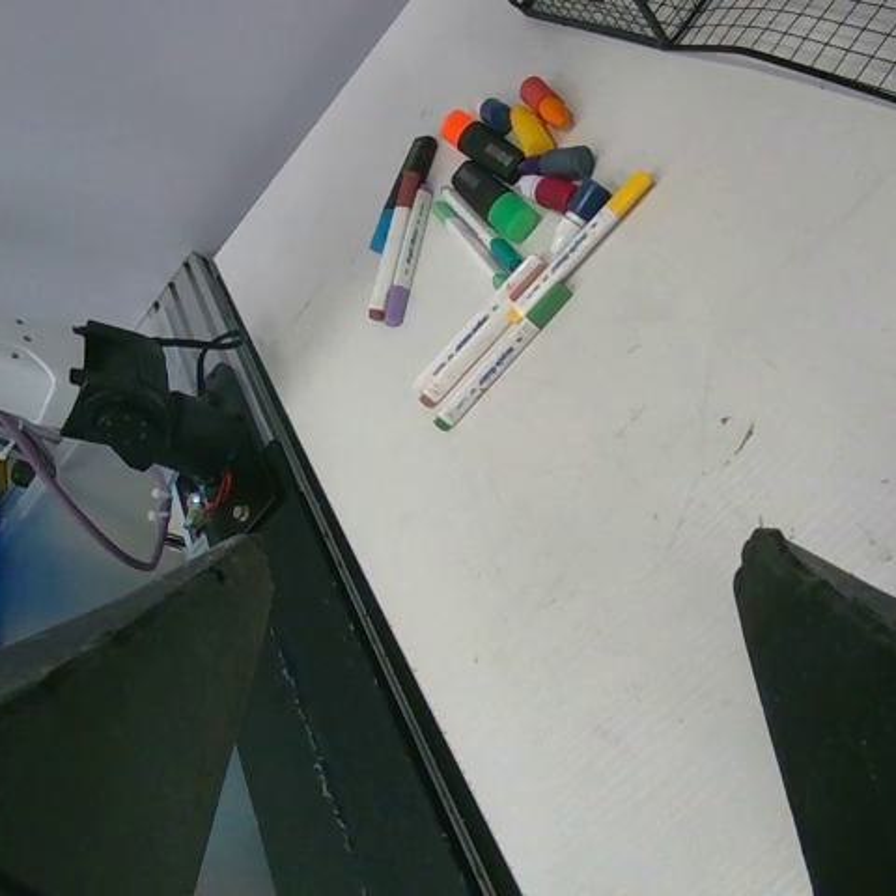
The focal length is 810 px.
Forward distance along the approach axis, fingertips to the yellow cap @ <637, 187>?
Close to 14.1 inches.
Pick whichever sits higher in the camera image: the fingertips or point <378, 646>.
The fingertips are higher in the camera image.
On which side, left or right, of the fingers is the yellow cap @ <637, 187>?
Going by the photo, right.
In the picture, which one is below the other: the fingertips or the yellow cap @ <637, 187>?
In the picture, the fingertips are below the yellow cap @ <637, 187>.
